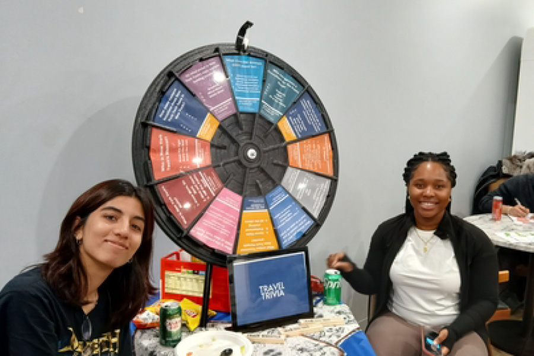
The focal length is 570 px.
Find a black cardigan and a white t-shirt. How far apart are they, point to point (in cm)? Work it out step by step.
Black cardigan: at (468, 265), depth: about 200.2 cm
White t-shirt: at (426, 281), depth: about 201.8 cm
Gap in the image plane: about 15.4 cm
Depth gap = 201.8 - 200.2 = 1.6 cm
Straight-line distance = sqrt(gap in the image plane^2 + depth gap^2) = sqrt(15.4^2 + 1.6^2) = 15.5 cm
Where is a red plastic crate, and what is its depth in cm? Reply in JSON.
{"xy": [193, 282], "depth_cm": 181.2}
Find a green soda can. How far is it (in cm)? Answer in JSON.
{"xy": [170, 323], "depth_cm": 161.3}
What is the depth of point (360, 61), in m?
2.75
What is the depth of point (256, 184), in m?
1.81
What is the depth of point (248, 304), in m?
1.72
